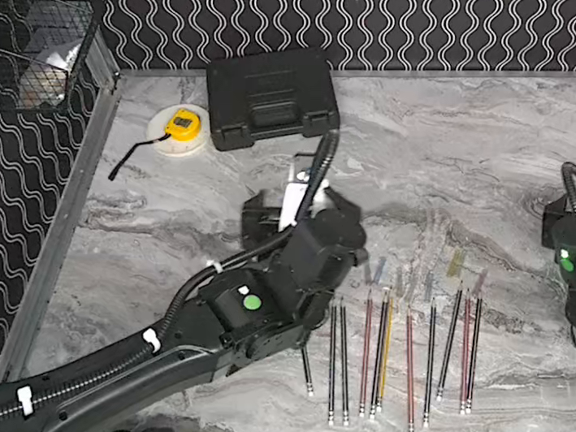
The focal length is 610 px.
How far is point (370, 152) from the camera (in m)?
1.11
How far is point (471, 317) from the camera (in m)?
0.91
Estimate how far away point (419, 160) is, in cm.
108.8
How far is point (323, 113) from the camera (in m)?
1.09
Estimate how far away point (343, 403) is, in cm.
83.1
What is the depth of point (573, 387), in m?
0.85
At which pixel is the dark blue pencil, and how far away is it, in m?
(379, 347), 0.879 m
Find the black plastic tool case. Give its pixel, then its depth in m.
(250, 97), 1.118 m
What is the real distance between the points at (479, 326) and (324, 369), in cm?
23.7
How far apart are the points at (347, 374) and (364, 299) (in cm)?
11.7
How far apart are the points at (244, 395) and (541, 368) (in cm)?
42.2
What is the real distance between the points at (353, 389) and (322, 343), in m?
0.08
